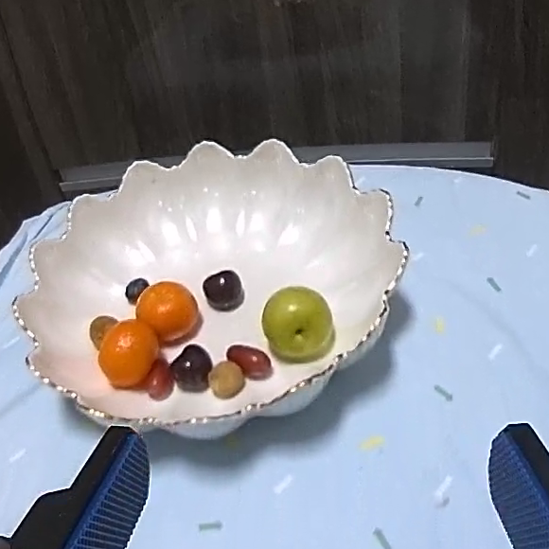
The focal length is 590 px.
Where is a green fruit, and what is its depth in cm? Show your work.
Position in the image: (298, 322)
Opposite edges: (290, 287), (304, 362)
Apparent size = sqrt((304 - 290)^2 + (362 - 287)^2) = 76 px
Actual size ≈ 5.1 cm
Depth = focal length * actual size / apparent size = 590 * 5.1 / 76 = 39.6 cm
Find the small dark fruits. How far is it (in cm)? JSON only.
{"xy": [192, 366], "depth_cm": 38.3}
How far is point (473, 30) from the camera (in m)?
0.592
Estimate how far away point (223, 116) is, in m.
0.682
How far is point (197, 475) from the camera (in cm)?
35.0
